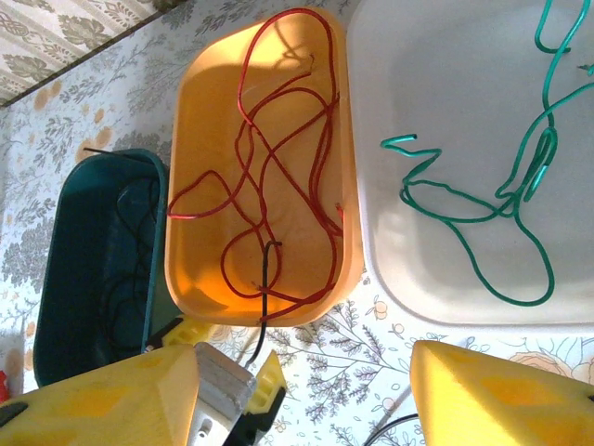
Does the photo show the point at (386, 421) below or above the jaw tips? below
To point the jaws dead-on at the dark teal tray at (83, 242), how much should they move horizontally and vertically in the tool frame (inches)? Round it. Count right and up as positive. -10, -5
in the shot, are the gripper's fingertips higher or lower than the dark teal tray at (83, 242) lower
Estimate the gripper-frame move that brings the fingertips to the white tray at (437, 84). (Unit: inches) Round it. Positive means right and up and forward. 4, 2, 9
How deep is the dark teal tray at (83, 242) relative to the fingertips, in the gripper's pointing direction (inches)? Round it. 11
